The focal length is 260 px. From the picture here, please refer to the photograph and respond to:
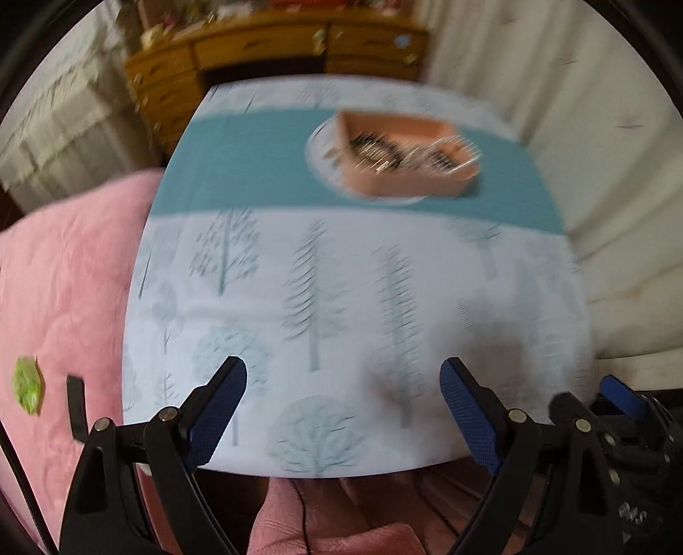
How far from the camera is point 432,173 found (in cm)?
29.4

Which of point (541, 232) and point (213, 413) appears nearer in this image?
point (213, 413)

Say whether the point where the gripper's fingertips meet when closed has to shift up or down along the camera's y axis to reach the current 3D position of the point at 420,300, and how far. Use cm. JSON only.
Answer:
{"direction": "up", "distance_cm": 2.3}

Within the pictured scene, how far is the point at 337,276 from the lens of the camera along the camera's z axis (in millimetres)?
279

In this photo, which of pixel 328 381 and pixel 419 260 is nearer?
pixel 328 381

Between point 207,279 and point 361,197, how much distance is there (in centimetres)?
20.7

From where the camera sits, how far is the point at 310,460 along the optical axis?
21.7 cm

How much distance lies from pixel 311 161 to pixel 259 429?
13.21 inches

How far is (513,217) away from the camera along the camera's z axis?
1.075 ft

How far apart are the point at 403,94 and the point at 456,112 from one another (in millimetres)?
113

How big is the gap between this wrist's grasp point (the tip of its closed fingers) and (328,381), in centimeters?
12.6

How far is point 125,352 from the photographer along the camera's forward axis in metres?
0.234

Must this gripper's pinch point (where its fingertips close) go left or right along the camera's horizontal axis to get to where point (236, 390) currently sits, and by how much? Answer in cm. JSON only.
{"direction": "left", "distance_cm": 4.4}

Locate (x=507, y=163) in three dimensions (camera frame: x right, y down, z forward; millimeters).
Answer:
(309, -231, 370)

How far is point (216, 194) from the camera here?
30.7 centimetres

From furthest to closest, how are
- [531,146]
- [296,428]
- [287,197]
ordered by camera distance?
[531,146] → [287,197] → [296,428]

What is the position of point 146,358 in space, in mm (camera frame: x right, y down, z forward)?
(-223, 80, 235)

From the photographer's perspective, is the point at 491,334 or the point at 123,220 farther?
the point at 123,220

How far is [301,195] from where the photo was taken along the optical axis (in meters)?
0.311

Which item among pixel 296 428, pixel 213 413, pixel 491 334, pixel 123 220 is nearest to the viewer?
pixel 213 413

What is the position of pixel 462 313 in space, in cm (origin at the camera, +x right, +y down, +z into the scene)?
(13.8, 2.7, 27.4)

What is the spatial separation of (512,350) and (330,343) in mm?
218

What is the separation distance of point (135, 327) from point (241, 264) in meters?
0.160

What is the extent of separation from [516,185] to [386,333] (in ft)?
1.155

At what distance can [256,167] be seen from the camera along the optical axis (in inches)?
12.74

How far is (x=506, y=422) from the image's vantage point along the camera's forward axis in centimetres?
6.5

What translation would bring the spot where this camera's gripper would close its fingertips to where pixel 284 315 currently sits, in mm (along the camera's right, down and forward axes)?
(-56, -8, 132)
